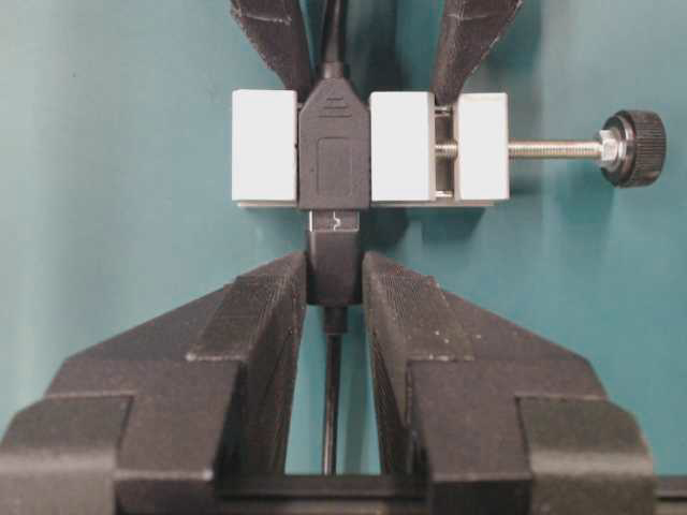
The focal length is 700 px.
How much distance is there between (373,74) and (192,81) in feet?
0.145

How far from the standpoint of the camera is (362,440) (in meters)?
0.170

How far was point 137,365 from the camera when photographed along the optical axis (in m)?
0.083

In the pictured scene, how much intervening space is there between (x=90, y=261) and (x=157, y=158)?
0.097 ft

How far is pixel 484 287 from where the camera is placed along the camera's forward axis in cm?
17.2

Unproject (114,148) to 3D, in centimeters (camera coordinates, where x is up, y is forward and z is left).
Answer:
(2.9, 16.9, 5.4)

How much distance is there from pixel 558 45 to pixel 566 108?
0.016m

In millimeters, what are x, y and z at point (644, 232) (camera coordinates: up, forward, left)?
(9, 174, -76)

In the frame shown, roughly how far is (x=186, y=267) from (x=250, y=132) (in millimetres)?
39

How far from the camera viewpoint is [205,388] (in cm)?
7.8

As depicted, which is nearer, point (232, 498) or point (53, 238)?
point (232, 498)

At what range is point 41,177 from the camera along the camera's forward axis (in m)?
0.168

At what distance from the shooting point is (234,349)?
8.9cm

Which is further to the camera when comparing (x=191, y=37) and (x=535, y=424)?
(x=191, y=37)

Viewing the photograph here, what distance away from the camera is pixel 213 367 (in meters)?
0.083

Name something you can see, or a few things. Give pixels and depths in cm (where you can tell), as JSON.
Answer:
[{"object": "female connector", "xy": [334, 150], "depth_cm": 16.6}, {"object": "USB cable", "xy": [334, 274]}, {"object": "black knob", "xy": [633, 148], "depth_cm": 15.3}]

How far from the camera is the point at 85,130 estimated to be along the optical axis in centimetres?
16.8
